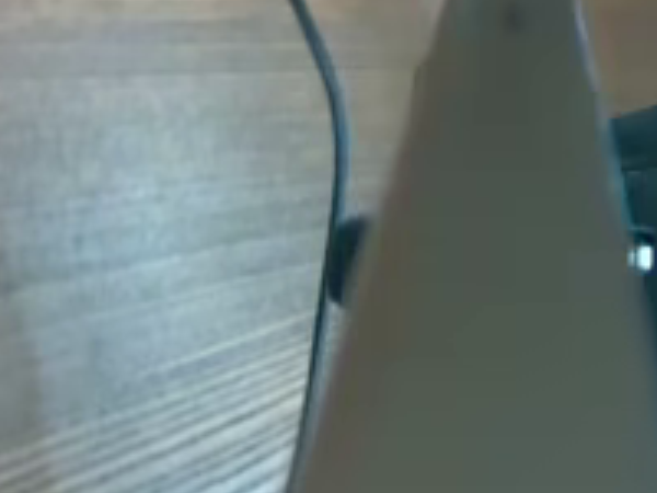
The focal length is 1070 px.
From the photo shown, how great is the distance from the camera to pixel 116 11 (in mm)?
378

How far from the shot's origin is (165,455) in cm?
38.7

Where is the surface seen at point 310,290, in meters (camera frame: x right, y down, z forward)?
(-0.006, 0.018, 0.440)

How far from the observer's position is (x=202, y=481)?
399 mm

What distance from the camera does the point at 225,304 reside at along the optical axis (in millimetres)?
408

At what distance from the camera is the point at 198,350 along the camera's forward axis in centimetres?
39.9

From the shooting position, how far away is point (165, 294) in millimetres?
389

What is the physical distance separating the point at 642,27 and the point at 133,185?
15.71 inches

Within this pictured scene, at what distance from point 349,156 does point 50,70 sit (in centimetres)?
13.9

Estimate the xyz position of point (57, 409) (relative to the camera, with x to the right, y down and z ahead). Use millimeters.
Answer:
(-84, 52, 357)

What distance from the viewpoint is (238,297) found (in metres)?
0.412

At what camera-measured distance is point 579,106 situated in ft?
0.235

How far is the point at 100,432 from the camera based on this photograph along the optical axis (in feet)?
1.211

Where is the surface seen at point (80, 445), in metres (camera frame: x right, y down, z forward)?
(-0.078, 0.065, 0.363)
